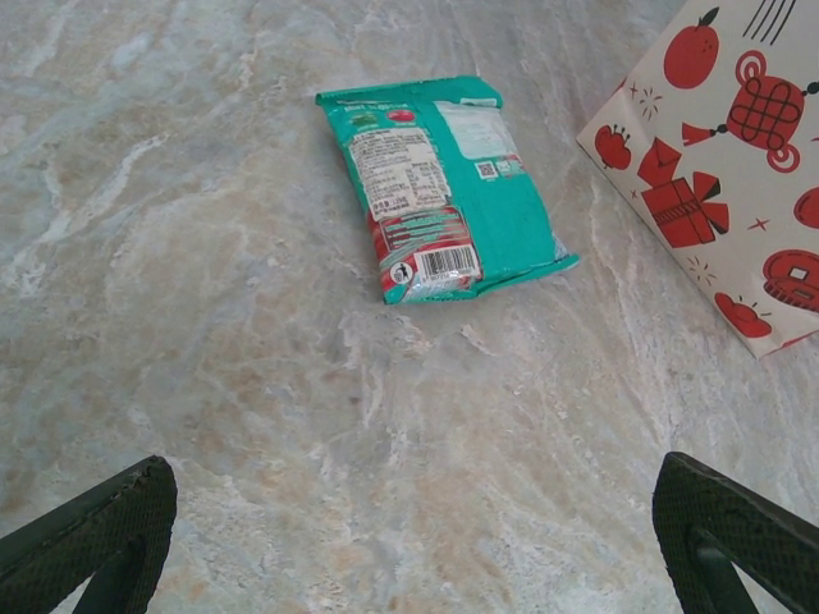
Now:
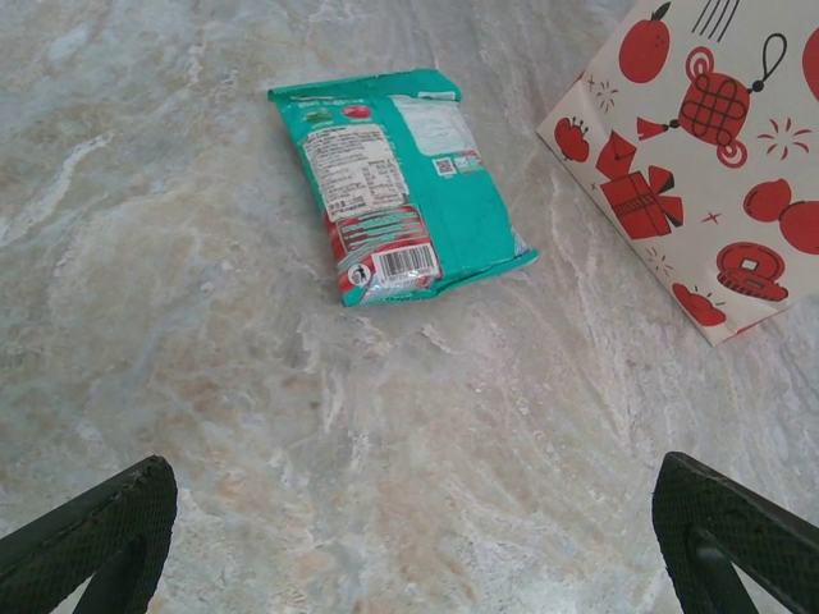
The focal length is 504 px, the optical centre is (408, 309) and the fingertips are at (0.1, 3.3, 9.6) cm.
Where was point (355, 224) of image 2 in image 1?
[398, 223]
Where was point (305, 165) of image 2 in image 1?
[350, 166]
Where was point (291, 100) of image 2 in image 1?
[337, 104]
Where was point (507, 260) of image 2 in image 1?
[547, 264]
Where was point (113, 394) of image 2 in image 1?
[162, 381]
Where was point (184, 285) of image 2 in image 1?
[231, 279]
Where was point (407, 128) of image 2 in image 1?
[450, 132]
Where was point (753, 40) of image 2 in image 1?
[809, 42]
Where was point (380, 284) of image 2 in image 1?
[422, 283]
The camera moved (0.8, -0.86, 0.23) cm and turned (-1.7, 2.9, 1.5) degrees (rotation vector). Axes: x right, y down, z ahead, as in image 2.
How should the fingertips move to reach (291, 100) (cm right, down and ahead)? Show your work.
In image 1: (337, 104)
Lens distortion: small, but the parallax is too slight for a reliable depth
Depth by eye ≈ 29.9 cm
Right of the camera = (x - centre x) × depth / focal length = (291 - 408) × 29.9 / 504 = -6.9 cm
Down from the camera = (y - centre y) × depth / focal length = (100 - 309) × 29.9 / 504 = -12.4 cm
From the fingertips = (right, down, depth) - fingertips = (-6.9, -12.4, 29.9) - (0.1, 3.3, 9.6) = (-7.0, -15.7, 20.3) cm
Would the fingertips close on that exact spot? no
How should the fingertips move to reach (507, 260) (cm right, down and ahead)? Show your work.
In image 1: (547, 264)
Lens distortion: small, but the parallax is too slight for a reliable depth
Depth by eye ≈ 30.4 cm
Right of the camera = (x - centre x) × depth / focal length = (507 - 408) × 30.4 / 504 = 6.0 cm
Down from the camera = (y - centre y) × depth / focal length = (260 - 309) × 30.4 / 504 = -3.0 cm
From the fingertips = (right, down, depth) - fingertips = (6.0, -3.0, 30.4) - (0.1, 3.3, 9.6) = (5.9, -6.3, 20.8) cm
Would the fingertips close on that exact spot? no
